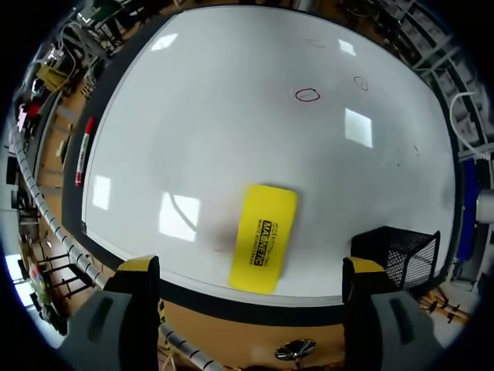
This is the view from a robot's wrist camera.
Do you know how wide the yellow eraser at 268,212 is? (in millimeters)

48 millimeters

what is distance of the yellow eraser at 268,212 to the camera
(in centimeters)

14.9 centimeters

